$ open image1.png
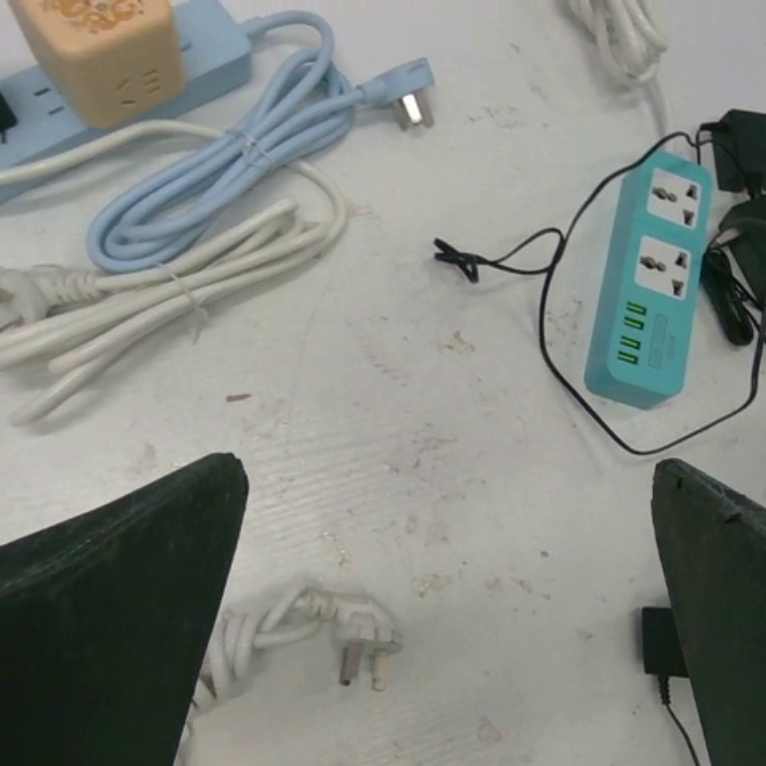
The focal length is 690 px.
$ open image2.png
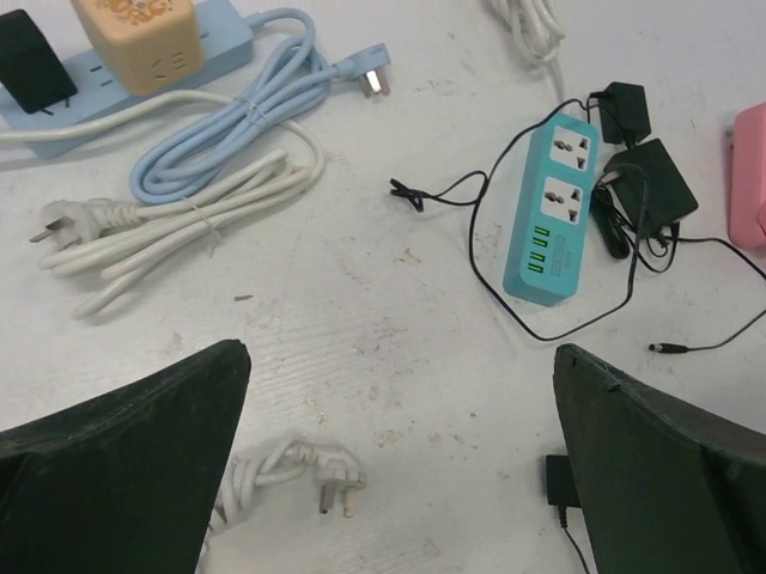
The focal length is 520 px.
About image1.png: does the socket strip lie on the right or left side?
Right.
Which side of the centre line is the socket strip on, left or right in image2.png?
Right.
